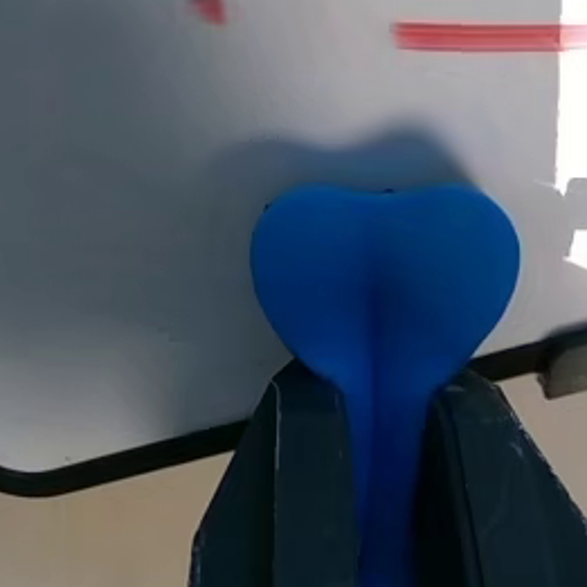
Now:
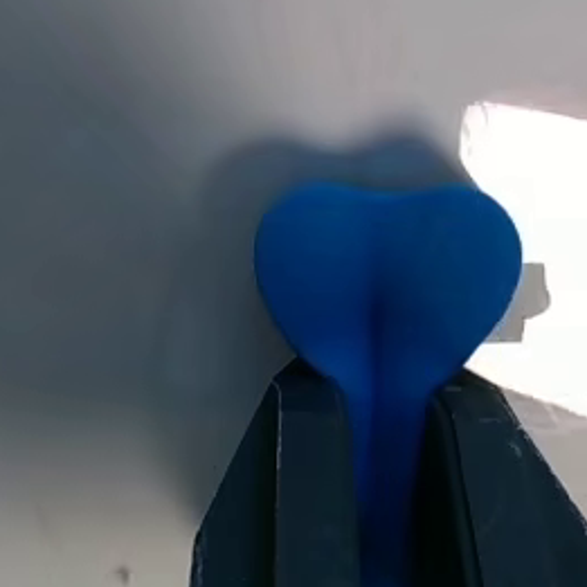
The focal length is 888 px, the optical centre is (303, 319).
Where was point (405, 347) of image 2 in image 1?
moved
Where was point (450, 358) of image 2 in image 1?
on the gripper
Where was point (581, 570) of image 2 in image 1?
on the gripper
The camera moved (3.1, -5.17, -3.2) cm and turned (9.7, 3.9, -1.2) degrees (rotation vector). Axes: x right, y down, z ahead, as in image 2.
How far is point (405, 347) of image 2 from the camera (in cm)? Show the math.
Match in image 1: it moved, so can't triangulate
Depth by eye ~ 11.4 cm
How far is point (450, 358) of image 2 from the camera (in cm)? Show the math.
Match in image 1: it moves with the camera, so can't triangulate
Depth by eye ~ 11.4 cm
